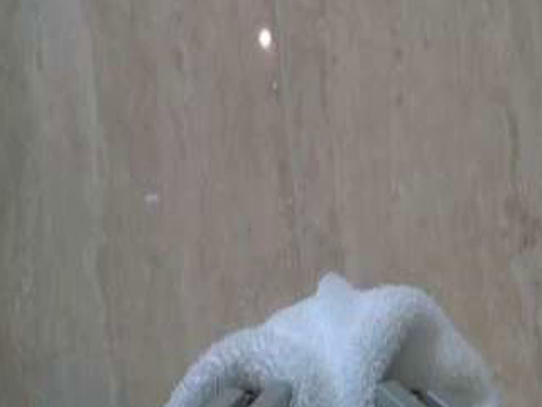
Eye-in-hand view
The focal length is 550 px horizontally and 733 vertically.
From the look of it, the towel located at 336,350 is one hundred sixty-four millimetres from the camera.
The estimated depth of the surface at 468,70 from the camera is two hundred forty-three millimetres.
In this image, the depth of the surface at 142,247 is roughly two hundred fifty-nine millimetres.
